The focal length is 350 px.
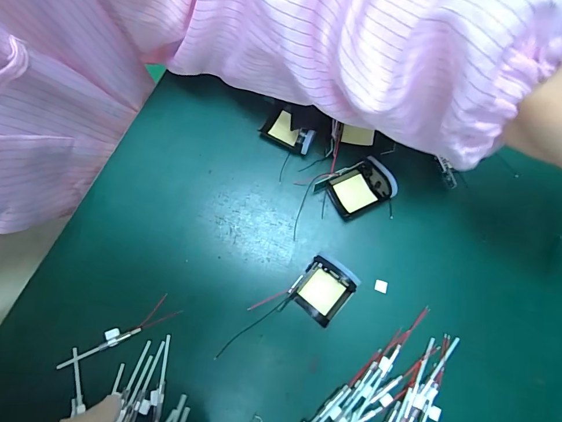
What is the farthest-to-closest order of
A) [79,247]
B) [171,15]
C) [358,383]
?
1. [79,247]
2. [358,383]
3. [171,15]

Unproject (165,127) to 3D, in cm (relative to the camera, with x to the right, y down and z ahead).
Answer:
(-9.4, -6.8, 28.6)

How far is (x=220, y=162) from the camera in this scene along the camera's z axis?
287mm

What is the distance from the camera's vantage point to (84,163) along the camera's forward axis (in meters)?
0.27

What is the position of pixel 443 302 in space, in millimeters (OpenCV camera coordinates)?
(120, 68, 260)

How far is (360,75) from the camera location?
186 millimetres

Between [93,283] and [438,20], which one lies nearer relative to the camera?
[438,20]

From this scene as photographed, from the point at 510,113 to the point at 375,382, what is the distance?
0.19 metres

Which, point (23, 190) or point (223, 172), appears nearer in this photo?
point (23, 190)

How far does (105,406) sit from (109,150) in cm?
18.6

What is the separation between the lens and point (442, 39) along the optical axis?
158 mm

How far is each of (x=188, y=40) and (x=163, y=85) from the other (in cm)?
7.6

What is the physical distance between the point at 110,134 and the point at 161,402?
0.20m

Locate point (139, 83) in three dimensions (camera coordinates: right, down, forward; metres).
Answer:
(-0.113, -0.101, 0.279)

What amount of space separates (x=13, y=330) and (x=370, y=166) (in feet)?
0.93

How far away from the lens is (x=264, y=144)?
11.19 inches

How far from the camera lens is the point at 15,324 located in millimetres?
251

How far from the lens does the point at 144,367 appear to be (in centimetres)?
24.8

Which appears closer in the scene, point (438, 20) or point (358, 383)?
point (438, 20)

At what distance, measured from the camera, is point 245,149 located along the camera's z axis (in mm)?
287

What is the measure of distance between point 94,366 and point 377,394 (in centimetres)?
19.9

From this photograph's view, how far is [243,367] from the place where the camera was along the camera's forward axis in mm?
254

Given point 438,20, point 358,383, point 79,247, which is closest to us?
point 438,20
